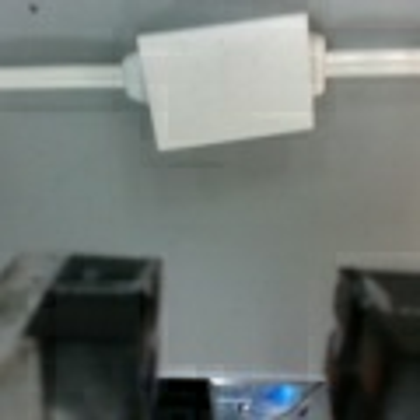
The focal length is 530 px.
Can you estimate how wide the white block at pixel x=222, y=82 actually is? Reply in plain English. The span of the white block at pixel x=222, y=82 from edge to edge is 3.0 centimeters.
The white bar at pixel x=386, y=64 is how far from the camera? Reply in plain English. Measured from the camera, the white bar at pixel x=386, y=64 is 14.8 centimeters away.
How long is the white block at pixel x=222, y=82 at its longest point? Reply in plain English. The real-world length of the white block at pixel x=222, y=82 comes to approximately 4.4 centimeters.
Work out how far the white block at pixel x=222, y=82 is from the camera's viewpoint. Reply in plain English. The depth of the white block at pixel x=222, y=82 is 14.2 centimeters.
